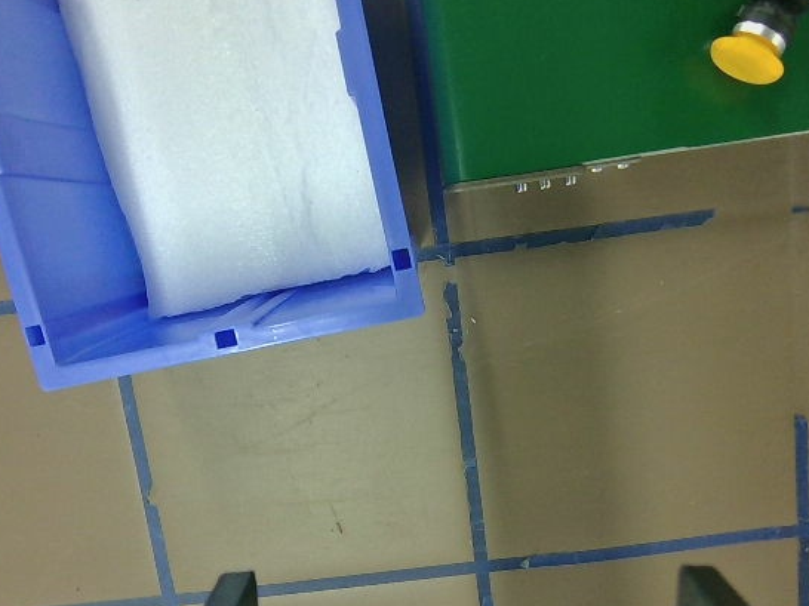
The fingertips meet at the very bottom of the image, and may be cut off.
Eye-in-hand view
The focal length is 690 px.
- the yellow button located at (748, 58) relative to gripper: 16.2 cm to the right, 18.0 cm up, 21.8 cm forward.
